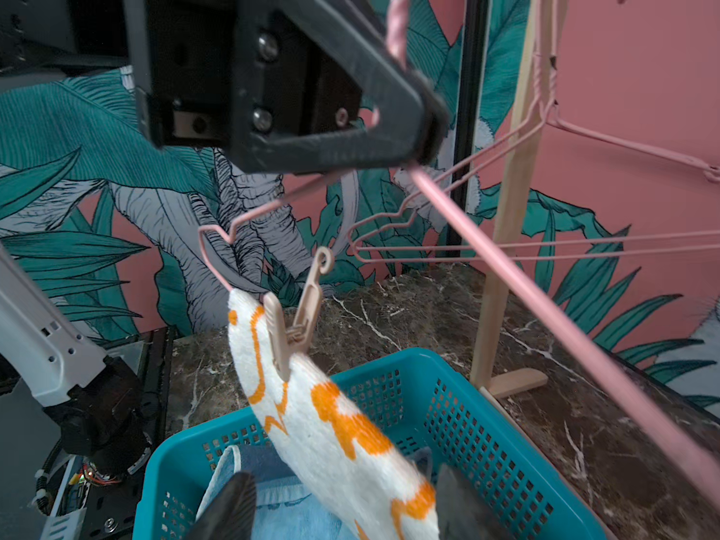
The end clothespin at pixel column 291, row 338 is the destination. Which way should the teal basket at pixel column 420, row 401 be pushed: left or right? Left
Is the teal basket at pixel column 420, row 401 closer to the camera or farther from it than the end clothespin at pixel column 291, row 338? Farther
